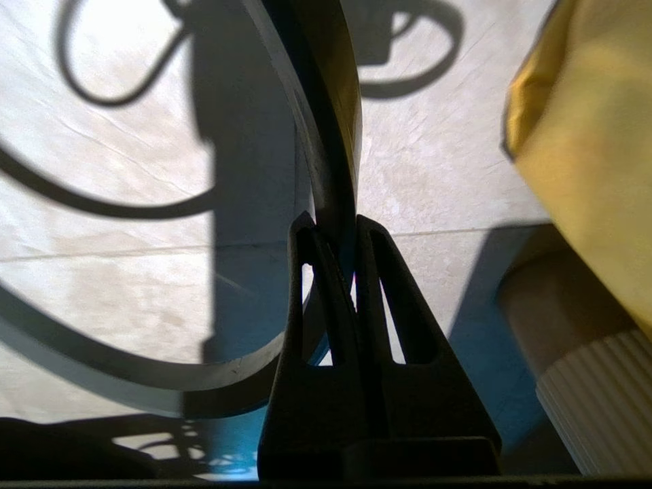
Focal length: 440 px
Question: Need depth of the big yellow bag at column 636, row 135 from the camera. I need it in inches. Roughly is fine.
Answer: ~9 in

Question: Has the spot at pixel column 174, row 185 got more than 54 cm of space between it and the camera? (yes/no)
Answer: no

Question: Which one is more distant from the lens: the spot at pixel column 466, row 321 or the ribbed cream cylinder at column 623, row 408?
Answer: the spot at pixel column 466, row 321

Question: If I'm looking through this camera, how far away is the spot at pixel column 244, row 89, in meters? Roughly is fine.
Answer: ~0.29 m

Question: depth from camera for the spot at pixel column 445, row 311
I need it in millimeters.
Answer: ~470 mm

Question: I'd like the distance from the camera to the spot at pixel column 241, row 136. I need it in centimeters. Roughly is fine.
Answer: ~31 cm

